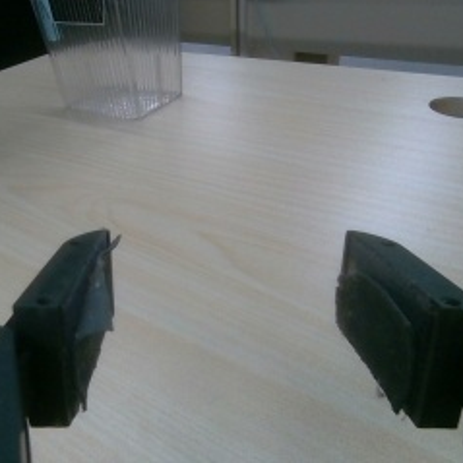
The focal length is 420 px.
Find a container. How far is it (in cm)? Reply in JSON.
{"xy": [109, 35], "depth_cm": 35.1}
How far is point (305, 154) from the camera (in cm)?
32.0
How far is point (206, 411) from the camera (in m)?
0.165
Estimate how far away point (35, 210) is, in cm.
29.2
